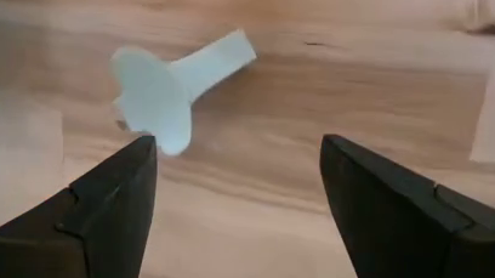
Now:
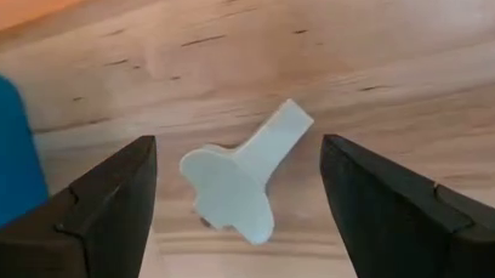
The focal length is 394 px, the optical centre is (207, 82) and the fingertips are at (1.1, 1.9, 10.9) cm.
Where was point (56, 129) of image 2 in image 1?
out of view
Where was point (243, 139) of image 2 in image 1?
[182, 54]
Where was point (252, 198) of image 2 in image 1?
[178, 109]
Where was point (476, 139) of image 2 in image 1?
[393, 117]
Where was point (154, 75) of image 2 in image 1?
out of view
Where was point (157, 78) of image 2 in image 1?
out of view
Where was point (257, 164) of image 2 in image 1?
[191, 78]
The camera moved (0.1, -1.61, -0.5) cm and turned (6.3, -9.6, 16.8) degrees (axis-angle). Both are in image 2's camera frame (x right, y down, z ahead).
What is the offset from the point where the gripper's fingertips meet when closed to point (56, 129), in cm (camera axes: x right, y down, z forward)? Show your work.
In image 1: out of view, so can't triangulate
Depth ≈ 20.3 cm
Right of the camera = (x - centre x) · depth / focal length = (56 - 207) · 20.3 / 394 = -7.8 cm
Down from the camera = (y - centre y) · depth / focal length = (129 - 82) · 20.3 / 394 = 2.4 cm
From the fingertips = (right, down, depth) - fingertips = (-7.8, 2.4, 20.3) - (1.1, 1.9, 10.9) = (-8.9, 0.5, 9.4) cm
Is that point where the fingertips would close? no
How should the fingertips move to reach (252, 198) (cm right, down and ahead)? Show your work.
In image 1: (178, 109)
Lens distortion: small
With the camera's turn undone = (178, 109) rotated by (-6.3, 9.6, -16.8) degrees = (259, 150)
Shift in y = 150 - 198 = -48 px
Pixels from centre = 150 - 82 = 68 px
Depth = (focal length · move down - pixels from centre · move ahead) / shift = (394 · (-1.61) - 68 · (-0.5)) / (-48) = (-634.34 - (-34)) / (-48) = -600.34 / (-48) = 12.5 cm
Right of the camera = (x - centre x) · depth / focal length = (252 - 207) · 12.5 / 394 = 1.4 cm
Down from the camera = (y - centre y) · depth / focal length = (198 - 82) · 12.5 / 394 = 3.7 cm
From the fingertips = (right, down, depth) - fingertips = (1.4, 3.7, 12.5) - (1.1, 1.9, 10.9) = (0.3, 1.8, 1.6) cm
Is that point where the fingertips would close? no
